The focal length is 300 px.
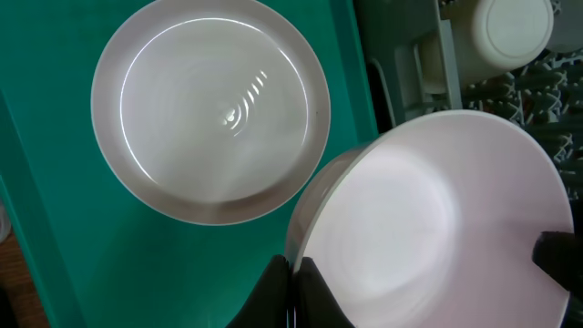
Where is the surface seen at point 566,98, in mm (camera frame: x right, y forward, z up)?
(309, 330, 74)

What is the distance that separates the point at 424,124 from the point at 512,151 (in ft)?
0.125

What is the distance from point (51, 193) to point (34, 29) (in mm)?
125

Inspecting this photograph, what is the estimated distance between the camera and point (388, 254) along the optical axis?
0.462ft

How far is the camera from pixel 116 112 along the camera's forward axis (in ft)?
0.750

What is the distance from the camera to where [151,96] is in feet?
0.785

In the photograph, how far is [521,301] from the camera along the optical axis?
0.126m

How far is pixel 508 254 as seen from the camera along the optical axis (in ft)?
0.433

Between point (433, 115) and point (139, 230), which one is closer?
point (433, 115)

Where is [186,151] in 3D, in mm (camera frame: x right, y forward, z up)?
(-90, 251, 11)

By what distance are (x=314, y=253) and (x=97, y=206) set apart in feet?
0.658

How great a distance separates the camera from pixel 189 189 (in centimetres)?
25.3

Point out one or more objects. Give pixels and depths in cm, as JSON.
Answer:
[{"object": "whitish bowl", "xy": [428, 219], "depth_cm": 14.3}, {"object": "pale pink plate", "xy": [209, 108], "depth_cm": 25.3}, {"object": "white cup", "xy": [515, 33], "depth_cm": 19.0}]

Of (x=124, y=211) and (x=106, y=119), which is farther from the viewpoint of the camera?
(x=124, y=211)

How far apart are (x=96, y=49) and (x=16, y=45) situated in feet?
0.169

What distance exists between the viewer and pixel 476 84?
0.240 m

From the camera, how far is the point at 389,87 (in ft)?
0.835

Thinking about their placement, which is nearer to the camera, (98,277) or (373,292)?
(373,292)
